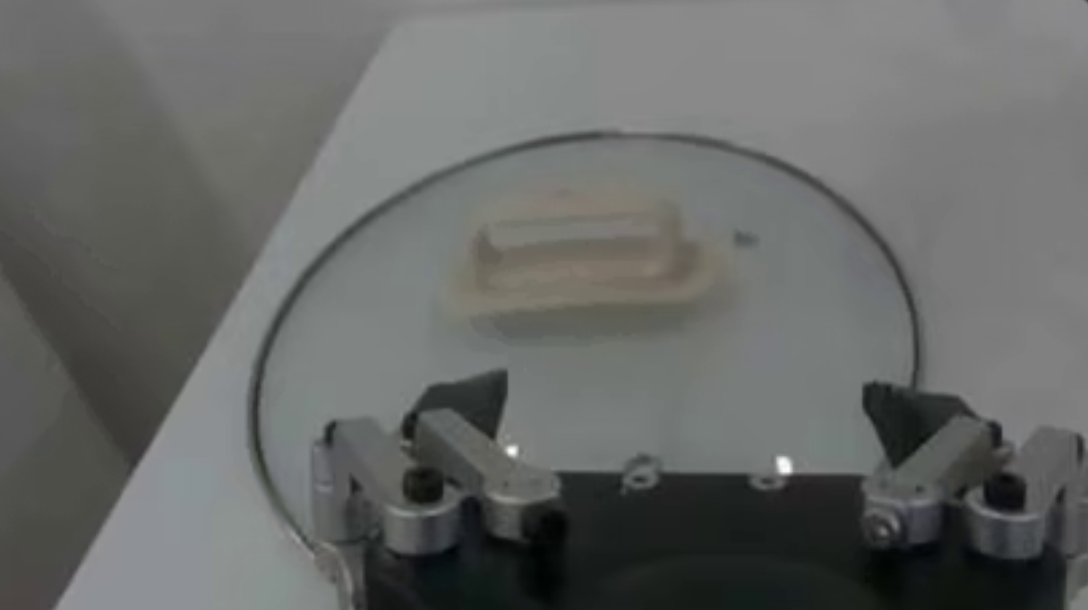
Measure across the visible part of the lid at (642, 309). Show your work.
Actual size ≈ 28.5 cm
Edges: (269, 340), (906, 288)
Apparent size = sqrt((906 - 269)^2 + (340 - 288)^2) = 639 px
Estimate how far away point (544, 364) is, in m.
0.367
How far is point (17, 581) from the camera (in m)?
0.629
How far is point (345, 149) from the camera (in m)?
0.523
